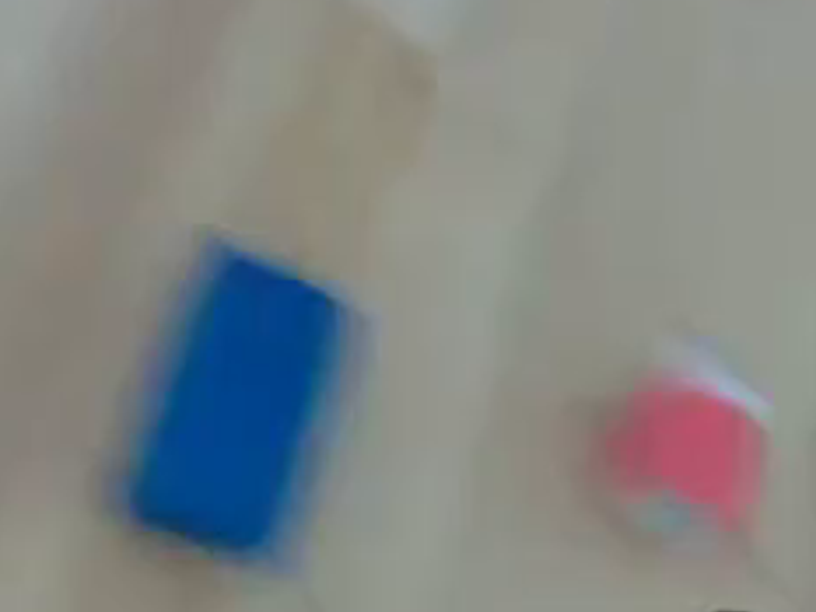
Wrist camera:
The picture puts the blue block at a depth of 0.236 m.
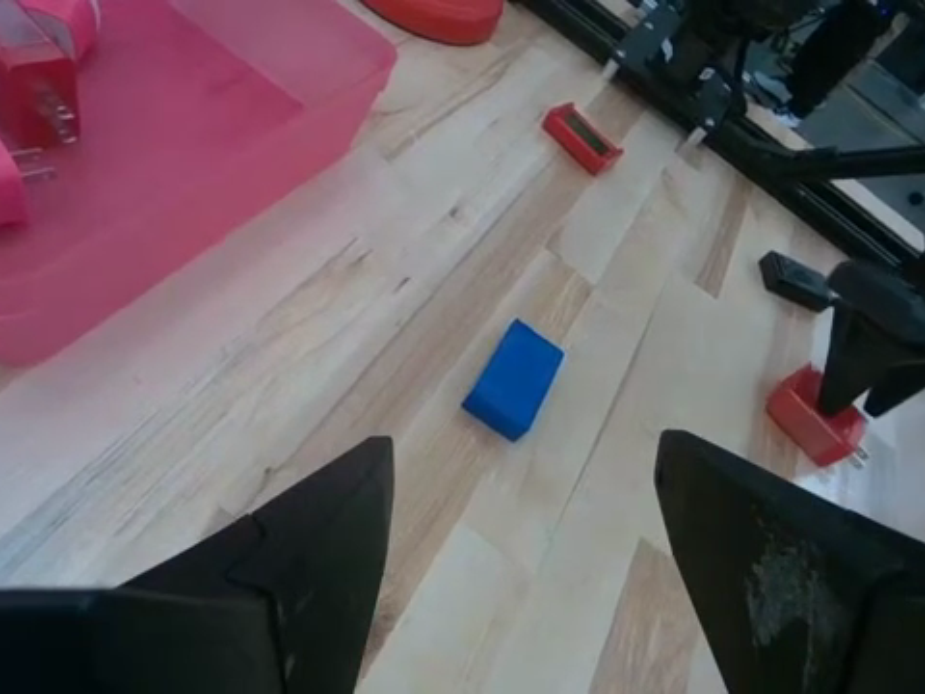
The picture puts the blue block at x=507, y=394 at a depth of 0.323 m.
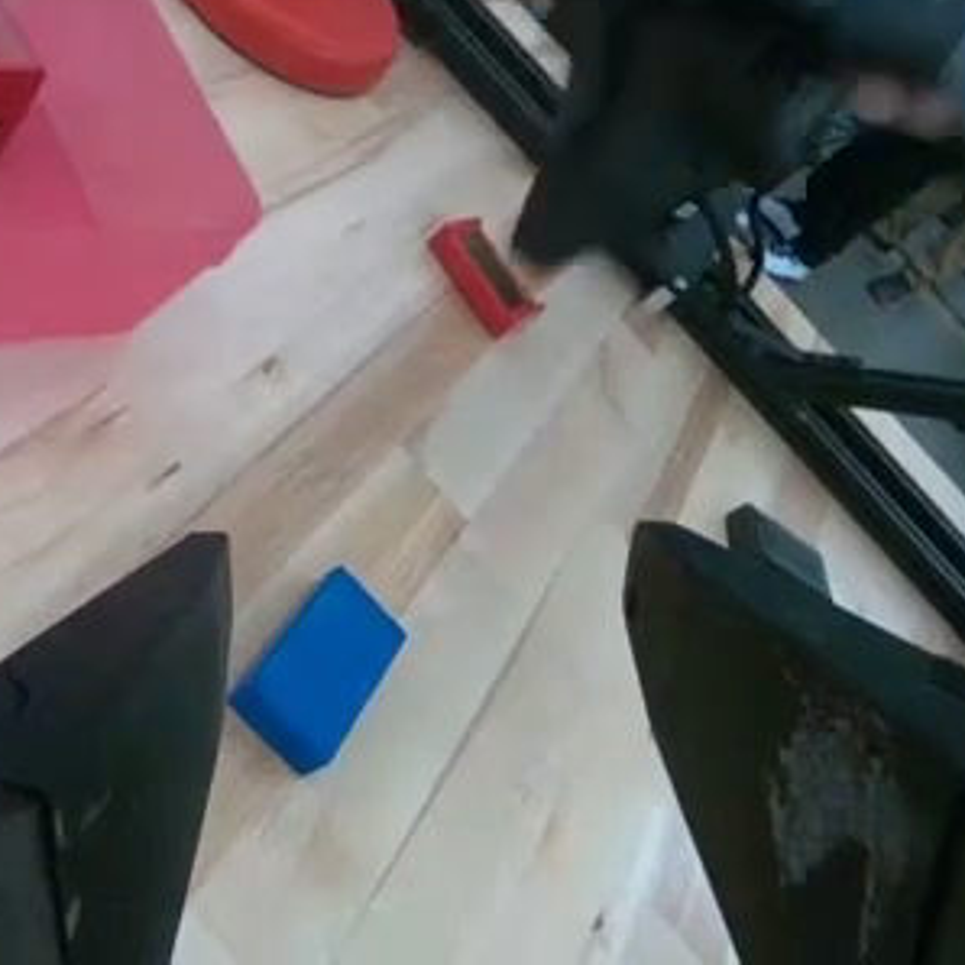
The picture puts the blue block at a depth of 0.323 m.
